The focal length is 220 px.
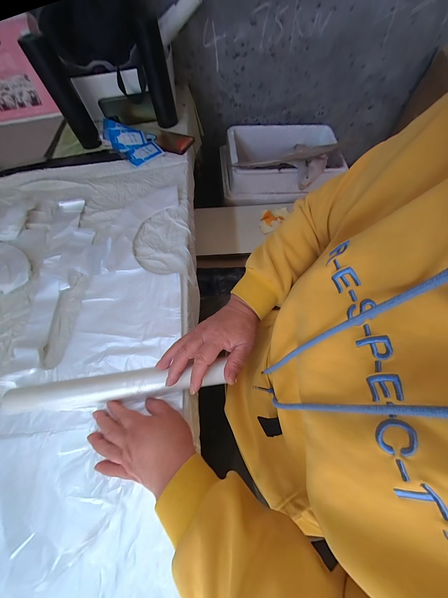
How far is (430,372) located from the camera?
0.467ft

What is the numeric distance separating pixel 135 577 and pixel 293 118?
1.286 metres

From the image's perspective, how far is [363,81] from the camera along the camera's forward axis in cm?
80.3

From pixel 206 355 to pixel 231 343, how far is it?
39 millimetres

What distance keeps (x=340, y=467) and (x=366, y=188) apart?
0.830ft

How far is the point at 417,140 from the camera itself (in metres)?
0.177

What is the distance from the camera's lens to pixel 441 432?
12.7 centimetres

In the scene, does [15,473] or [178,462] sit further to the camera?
[15,473]

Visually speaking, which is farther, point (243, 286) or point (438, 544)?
point (243, 286)

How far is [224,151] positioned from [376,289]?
1018 millimetres

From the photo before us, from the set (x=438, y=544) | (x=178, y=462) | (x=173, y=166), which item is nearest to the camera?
(x=438, y=544)

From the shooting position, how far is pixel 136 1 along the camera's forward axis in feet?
1.529

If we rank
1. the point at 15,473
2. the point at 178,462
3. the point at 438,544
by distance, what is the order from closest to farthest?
the point at 438,544 < the point at 178,462 < the point at 15,473

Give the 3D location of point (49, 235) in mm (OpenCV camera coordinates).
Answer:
(-408, -149, 519)

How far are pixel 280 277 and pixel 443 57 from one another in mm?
1044

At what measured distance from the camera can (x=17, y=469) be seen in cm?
32.1

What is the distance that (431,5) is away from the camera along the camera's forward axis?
64.5cm

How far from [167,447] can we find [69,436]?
0.572ft

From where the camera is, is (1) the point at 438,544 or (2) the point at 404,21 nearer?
(1) the point at 438,544

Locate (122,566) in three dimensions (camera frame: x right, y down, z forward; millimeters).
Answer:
(-125, 329, 274)

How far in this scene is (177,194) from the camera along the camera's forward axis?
0.533 metres

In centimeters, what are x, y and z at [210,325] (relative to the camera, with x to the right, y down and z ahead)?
(-2.0, 3.9, 32.8)

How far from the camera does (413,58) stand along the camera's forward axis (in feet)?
2.387
